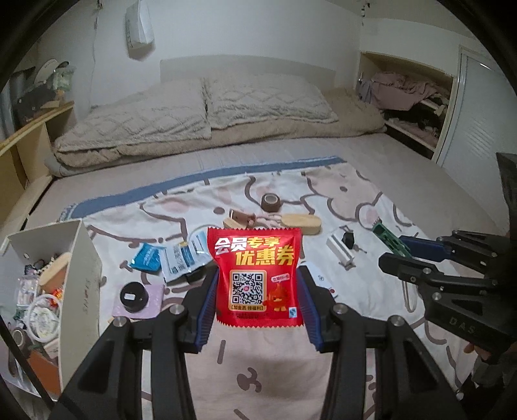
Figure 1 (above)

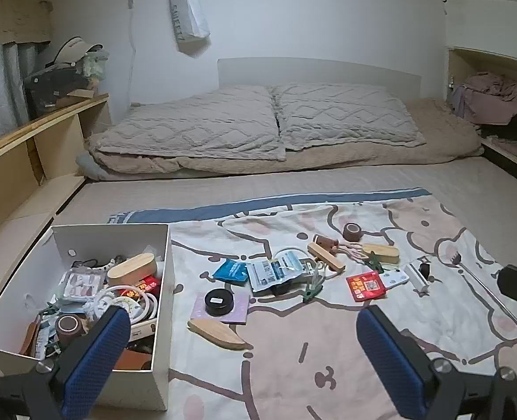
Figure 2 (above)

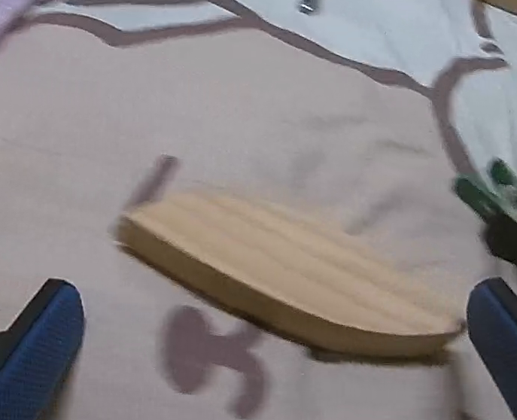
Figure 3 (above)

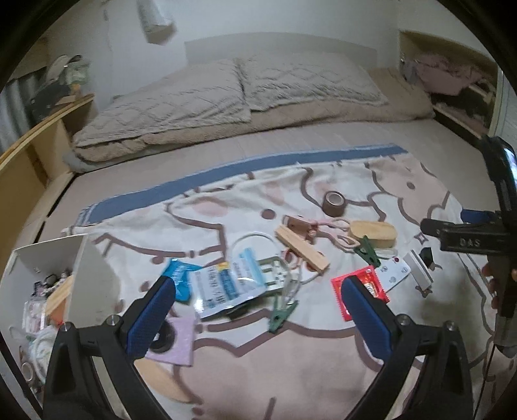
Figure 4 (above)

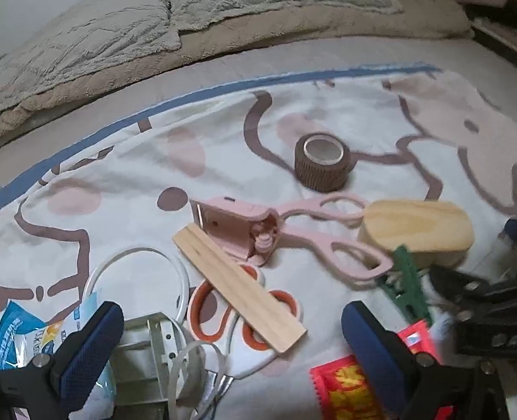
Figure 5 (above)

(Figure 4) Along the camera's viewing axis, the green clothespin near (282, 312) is 21.7 centimeters out.
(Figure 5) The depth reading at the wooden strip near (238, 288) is 12.9 centimeters.
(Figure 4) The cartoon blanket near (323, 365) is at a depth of 17.2 centimeters.
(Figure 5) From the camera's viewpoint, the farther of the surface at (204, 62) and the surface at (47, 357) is the surface at (204, 62).
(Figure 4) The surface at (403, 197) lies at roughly 33.5 centimeters from the camera.
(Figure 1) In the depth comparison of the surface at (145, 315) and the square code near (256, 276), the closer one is the square code near (256, 276).
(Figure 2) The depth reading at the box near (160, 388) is 24.3 centimeters.
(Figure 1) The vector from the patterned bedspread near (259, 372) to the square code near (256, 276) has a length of 18.4 centimeters.
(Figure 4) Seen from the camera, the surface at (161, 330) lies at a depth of 19.7 centimeters.
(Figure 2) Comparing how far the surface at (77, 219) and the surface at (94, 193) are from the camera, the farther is the surface at (94, 193).
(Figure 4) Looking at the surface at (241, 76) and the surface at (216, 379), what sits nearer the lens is the surface at (216, 379).
